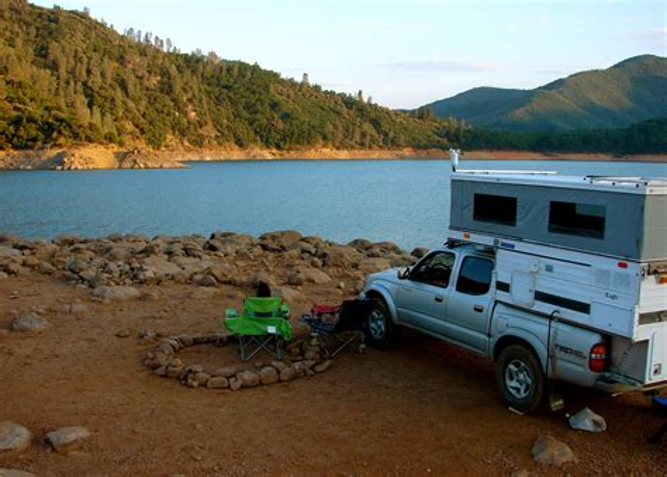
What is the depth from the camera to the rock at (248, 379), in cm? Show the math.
Opposite edges: (237, 376), (259, 376)
Physical span parallel to the image plane ≈ 27.4 cm
Span in pixels = 259 - 237 = 22 px
Focal length ≈ 670 px
Distance = focal length * physical span / span in pixels = 670 * 27.4 / 22 = 834.5 cm
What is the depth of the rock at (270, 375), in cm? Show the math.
Opposite edges: (259, 375), (278, 375)
Physical span parallel to the image plane ≈ 25.3 cm
Span in pixels = 278 - 259 = 19 px
Distance = focal length * physical span / span in pixels = 670 * 25.3 / 19 = 892.2 cm
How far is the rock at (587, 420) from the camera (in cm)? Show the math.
Opposite edges: (568, 419), (607, 425)
Physical span parallel to the image plane ≈ 40.7 cm
Span in pixels = sqrt((607 - 568)^2 + (425 - 419)^2) = 39 px
Distance = focal length * physical span / span in pixels = 670 * 40.7 / 39 = 699.2 cm
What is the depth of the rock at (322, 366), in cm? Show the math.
Opposite edges: (313, 370), (333, 360)
Physical span parallel to the image plane ≈ 30.0 cm
Span in pixels = sqrt((333 - 313)^2 + (370 - 360)^2) = 22 px
Distance = focal length * physical span / span in pixels = 670 * 30.0 / 22 = 913.6 cm
